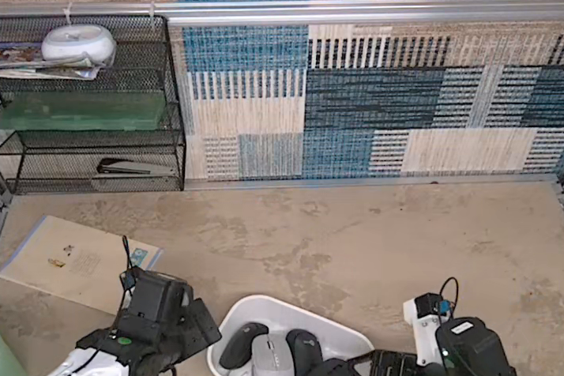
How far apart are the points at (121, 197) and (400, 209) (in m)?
0.56
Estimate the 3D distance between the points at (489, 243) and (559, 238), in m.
0.14
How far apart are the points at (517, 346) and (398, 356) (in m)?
0.35
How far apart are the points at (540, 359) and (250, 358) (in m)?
0.47
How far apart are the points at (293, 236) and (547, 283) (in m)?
0.47
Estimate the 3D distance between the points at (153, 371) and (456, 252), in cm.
67.4
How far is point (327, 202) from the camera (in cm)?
120.3
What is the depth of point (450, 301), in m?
0.76
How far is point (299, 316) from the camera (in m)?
0.95
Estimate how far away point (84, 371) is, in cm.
59.2
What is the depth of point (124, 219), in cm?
117.7
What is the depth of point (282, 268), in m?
1.09
